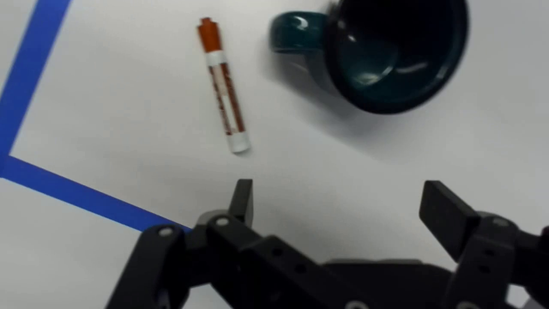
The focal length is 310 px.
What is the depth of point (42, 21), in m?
0.260
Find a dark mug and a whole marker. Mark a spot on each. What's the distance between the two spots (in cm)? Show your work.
Dark mug: pixel (386, 96), depth: about 22.7 cm
Whole marker: pixel (225, 92), depth: about 28.1 cm
Difference across the image: about 12.5 cm
Depth difference = 28.1 - 22.7 = 5.4 cm
Total distance = sqrt(difference across the image^2 + depth difference^2) = sqrt(12.5^2 + 5.4^2) = 13.6 cm
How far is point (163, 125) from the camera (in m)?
0.293
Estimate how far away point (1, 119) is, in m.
0.277
